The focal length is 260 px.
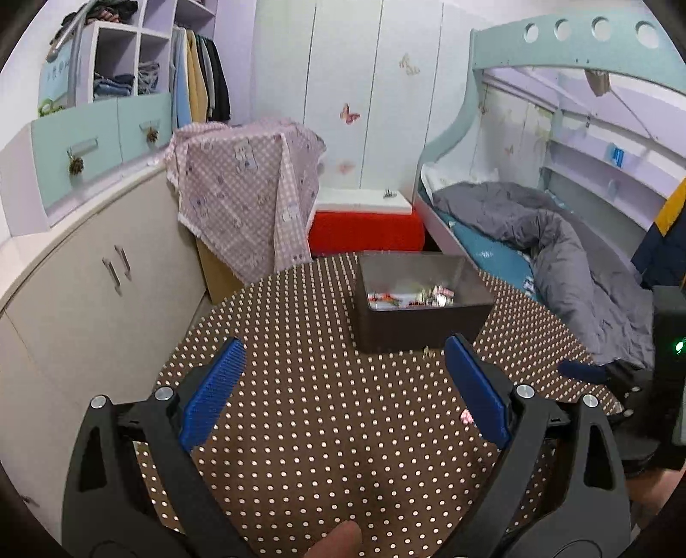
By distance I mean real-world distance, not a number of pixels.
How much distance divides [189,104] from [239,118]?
0.47 m

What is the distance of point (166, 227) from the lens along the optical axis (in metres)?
0.83

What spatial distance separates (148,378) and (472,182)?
2.10m

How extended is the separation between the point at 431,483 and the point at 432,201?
1511 millimetres

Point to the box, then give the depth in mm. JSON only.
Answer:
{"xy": [422, 316], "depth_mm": 246}

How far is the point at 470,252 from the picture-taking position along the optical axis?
1081mm

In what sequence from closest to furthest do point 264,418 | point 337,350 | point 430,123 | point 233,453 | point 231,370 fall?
point 231,370
point 233,453
point 264,418
point 337,350
point 430,123

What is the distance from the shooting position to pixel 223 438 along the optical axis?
176 millimetres

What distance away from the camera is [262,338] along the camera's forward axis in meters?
0.28

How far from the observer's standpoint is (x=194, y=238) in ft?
3.52

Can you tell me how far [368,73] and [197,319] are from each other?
1.67 metres

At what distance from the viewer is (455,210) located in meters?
1.33

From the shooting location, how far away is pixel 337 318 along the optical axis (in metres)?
0.32

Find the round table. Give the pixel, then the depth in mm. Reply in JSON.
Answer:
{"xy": [299, 429], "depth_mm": 195}

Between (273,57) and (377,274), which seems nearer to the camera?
(377,274)

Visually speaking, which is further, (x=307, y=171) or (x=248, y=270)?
(x=307, y=171)

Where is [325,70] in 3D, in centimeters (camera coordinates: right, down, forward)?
(-11.3, -117.2, 127.5)

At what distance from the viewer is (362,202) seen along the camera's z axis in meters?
1.51

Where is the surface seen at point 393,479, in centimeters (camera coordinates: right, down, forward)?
(4.0, 17.3, 16.0)
